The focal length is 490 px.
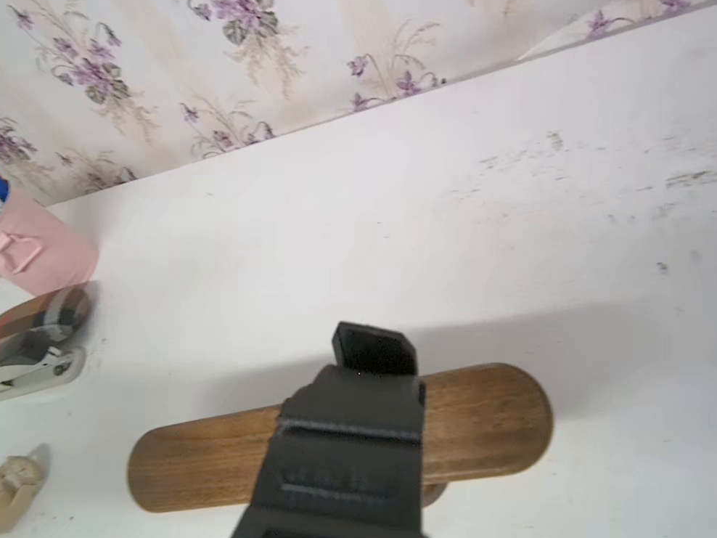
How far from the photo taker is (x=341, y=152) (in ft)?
1.651

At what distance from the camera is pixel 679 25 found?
0.411 metres

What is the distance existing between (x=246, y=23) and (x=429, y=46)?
0.182m

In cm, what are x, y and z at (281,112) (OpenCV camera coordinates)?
(-9.0, -16.4, 58.0)

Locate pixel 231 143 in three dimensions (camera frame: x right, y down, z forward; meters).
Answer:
(-0.160, -0.143, 0.624)

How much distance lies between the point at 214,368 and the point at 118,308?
0.180 metres

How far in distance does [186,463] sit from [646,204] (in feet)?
1.102

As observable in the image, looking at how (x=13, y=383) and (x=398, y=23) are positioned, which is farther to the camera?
(x=13, y=383)

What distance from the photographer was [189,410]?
412 mm

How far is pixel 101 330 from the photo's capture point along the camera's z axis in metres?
0.525

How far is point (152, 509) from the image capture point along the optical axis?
28.4 centimetres

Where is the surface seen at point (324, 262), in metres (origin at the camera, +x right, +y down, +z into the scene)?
(-0.031, -0.003, 0.435)

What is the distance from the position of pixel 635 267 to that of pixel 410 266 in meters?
0.153

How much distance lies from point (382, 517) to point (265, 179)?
1.598 ft

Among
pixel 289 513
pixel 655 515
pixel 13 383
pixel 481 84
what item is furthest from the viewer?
pixel 13 383

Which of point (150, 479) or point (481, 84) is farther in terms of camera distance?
point (481, 84)

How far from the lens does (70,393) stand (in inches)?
19.37

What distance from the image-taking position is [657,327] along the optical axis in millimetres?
297

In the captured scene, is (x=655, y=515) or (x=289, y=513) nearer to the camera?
(x=289, y=513)

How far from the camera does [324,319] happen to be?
0.403 m

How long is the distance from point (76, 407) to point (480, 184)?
0.440 metres

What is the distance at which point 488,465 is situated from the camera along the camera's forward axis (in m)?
0.218

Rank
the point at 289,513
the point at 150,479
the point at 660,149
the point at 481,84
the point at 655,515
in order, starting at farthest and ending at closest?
the point at 481,84
the point at 660,149
the point at 150,479
the point at 655,515
the point at 289,513
